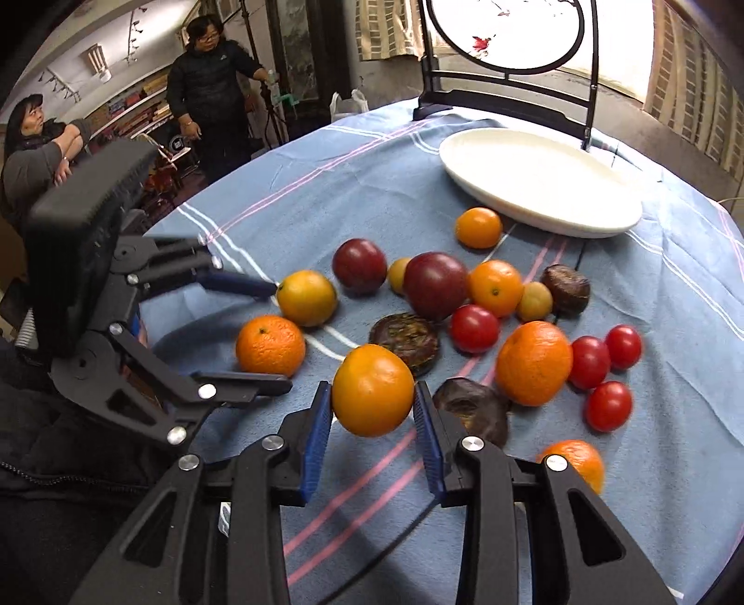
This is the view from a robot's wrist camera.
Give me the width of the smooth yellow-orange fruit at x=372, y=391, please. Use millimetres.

roughly 33 millimetres

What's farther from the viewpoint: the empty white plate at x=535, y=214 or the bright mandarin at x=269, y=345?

the empty white plate

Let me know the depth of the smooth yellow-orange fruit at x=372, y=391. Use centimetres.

roughly 10.4 centimetres

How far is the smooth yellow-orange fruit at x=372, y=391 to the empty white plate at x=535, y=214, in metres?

roughly 0.198 metres

